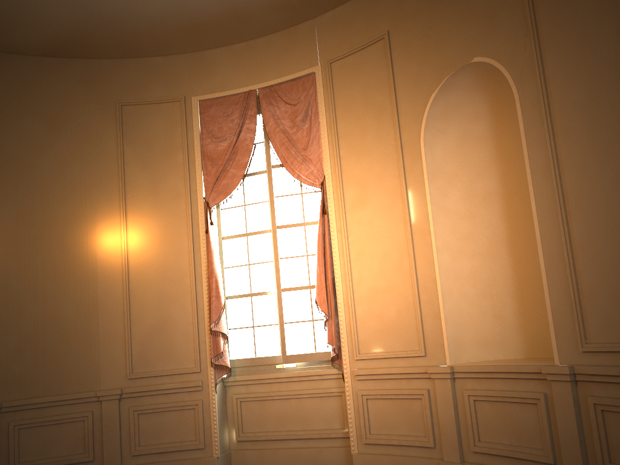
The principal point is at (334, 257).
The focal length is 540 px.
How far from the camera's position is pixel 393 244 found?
15.0 ft

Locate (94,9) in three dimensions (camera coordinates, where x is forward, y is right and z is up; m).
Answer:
(4.79, -2.14, 2.21)

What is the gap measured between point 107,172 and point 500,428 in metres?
4.35

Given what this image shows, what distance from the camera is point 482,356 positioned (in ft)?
14.0

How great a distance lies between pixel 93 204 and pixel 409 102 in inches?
127

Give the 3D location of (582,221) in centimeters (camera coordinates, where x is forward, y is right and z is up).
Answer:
(322, 148, 21)

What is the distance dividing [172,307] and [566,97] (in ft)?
12.8

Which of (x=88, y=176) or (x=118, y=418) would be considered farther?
(x=88, y=176)

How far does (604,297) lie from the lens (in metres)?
3.09

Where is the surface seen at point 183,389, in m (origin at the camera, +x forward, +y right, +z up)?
(5.15, -1.45, -1.26)

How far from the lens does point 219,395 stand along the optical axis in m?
5.29

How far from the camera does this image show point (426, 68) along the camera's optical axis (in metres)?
4.40

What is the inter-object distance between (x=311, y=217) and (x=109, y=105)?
241cm

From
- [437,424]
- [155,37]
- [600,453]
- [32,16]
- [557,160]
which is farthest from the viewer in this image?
[155,37]

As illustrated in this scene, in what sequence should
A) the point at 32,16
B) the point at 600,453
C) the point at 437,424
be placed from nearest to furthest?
the point at 600,453 → the point at 437,424 → the point at 32,16

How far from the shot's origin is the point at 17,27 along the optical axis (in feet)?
16.2

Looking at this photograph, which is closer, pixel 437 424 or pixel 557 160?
pixel 557 160

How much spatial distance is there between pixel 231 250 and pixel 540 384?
3285 millimetres

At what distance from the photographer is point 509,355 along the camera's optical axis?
4.22m

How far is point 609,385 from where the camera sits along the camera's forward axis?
308cm

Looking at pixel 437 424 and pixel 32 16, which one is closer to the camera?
pixel 437 424

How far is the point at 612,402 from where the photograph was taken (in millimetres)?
3031

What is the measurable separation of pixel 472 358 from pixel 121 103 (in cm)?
426
